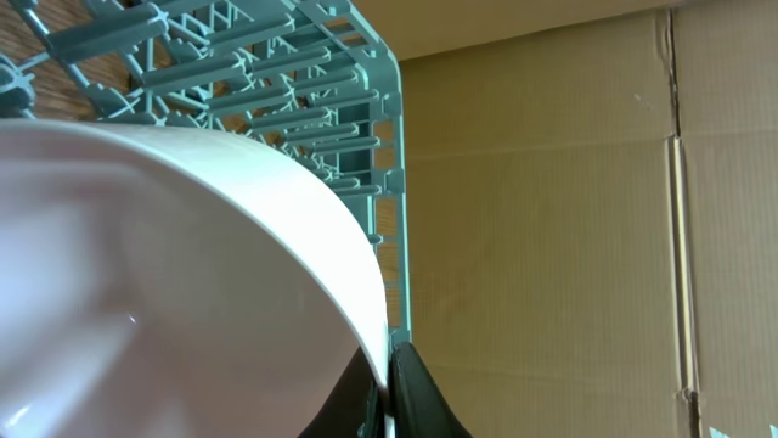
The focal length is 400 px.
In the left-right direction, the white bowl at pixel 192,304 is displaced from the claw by 6.8 cm left.
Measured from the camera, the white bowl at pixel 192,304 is 13.8 cm away.
